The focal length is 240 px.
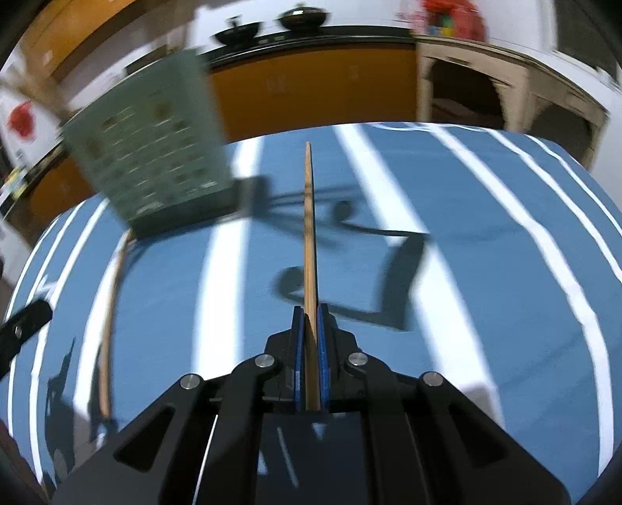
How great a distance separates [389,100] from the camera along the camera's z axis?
1.130 meters

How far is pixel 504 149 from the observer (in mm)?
246

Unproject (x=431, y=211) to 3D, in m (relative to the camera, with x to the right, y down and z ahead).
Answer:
(0.097, -0.033, 0.176)

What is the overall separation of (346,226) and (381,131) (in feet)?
0.617

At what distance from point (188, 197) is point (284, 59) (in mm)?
1192

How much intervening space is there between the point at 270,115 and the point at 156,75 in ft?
4.126

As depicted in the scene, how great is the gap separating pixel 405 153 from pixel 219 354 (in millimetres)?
259

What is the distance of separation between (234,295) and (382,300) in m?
0.091

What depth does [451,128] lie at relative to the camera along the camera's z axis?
0.287 metres

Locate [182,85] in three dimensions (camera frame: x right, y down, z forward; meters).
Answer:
(-0.085, -0.110, 0.114)

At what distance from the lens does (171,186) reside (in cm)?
17.4

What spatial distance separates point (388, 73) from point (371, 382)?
4.724ft

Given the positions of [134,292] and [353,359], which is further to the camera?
[134,292]

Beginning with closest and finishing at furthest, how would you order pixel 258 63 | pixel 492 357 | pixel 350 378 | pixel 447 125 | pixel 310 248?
pixel 350 378, pixel 492 357, pixel 310 248, pixel 447 125, pixel 258 63

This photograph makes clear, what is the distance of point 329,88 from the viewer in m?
1.076

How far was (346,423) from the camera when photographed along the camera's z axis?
0.304 ft

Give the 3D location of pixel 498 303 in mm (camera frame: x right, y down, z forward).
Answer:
(119, 32, 117)

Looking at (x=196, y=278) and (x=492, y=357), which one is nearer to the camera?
(x=492, y=357)

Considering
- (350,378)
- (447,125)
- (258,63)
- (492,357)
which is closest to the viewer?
(350,378)

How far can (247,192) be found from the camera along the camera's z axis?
0.222m

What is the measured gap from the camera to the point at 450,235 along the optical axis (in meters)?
0.158

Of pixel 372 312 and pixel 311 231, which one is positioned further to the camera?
pixel 311 231

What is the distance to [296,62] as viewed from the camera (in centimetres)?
95.1
